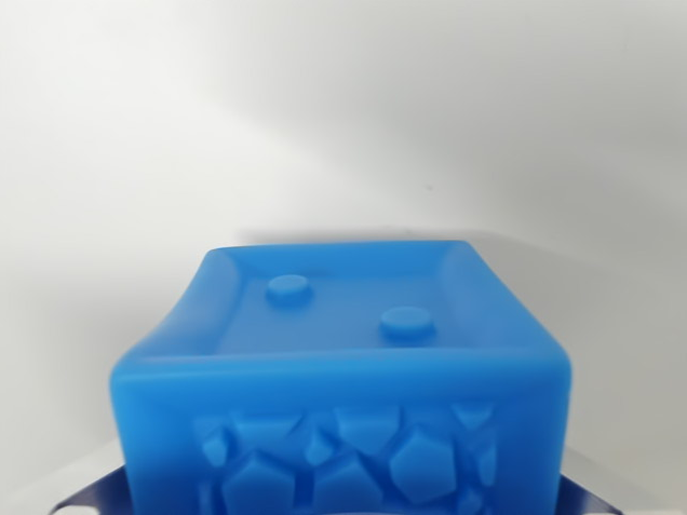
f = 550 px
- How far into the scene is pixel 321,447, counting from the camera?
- 7.1 cm
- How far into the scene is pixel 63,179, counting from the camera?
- 12.3 cm
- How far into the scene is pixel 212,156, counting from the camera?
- 12.1 cm
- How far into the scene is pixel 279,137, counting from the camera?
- 12.0 cm
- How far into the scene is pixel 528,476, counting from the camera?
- 7.4 cm
